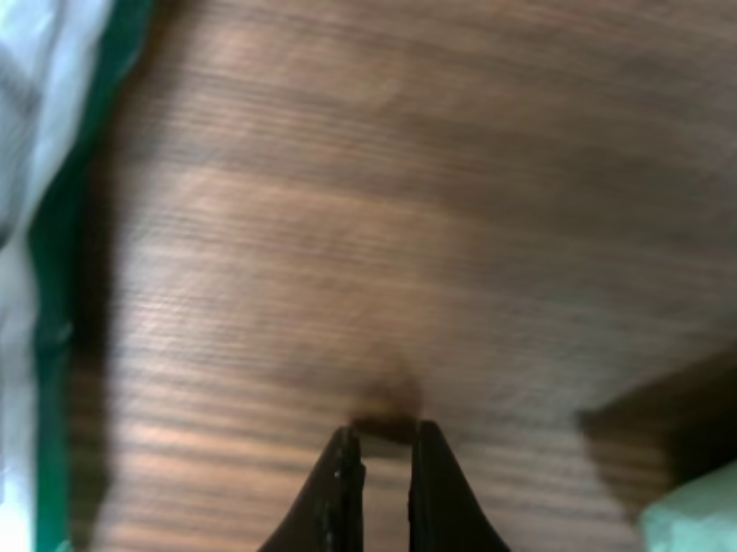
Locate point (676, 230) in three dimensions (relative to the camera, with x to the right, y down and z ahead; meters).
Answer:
(0.053, -0.008, 0.084)

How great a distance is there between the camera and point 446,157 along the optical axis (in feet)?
0.254

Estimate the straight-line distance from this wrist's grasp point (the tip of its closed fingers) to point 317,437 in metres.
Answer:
0.014

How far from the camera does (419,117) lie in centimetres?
7.5

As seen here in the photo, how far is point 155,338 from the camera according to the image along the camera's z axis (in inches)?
3.54

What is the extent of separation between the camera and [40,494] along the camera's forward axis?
0.087 metres

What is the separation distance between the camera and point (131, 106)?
0.073 metres

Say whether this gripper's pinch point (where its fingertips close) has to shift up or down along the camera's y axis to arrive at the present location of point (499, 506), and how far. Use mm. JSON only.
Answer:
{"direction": "down", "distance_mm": 18}

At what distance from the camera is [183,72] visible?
0.071 m

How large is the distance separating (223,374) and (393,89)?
0.059 meters

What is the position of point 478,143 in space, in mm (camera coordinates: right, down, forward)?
(17, -21, 77)

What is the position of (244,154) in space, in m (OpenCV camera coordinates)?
(-0.019, -0.019, 0.077)

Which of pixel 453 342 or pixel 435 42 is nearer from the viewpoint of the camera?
pixel 435 42

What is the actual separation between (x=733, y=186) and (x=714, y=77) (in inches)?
0.74

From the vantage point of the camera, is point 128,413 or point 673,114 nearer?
point 673,114

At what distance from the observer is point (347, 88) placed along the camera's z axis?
7.3cm

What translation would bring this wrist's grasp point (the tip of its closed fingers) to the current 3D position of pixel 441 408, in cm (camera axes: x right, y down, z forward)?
(1.2, -0.8, 0.4)

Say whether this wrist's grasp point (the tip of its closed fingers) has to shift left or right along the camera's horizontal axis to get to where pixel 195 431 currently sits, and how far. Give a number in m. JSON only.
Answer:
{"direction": "left", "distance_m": 0.037}

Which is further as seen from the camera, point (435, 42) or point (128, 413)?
point (128, 413)

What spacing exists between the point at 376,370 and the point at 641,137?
60 millimetres

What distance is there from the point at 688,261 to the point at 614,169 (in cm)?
2.4

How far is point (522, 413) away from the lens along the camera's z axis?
0.100 m

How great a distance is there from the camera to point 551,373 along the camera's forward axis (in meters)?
0.096

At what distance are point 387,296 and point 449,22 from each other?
4.4cm

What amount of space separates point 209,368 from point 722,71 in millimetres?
98
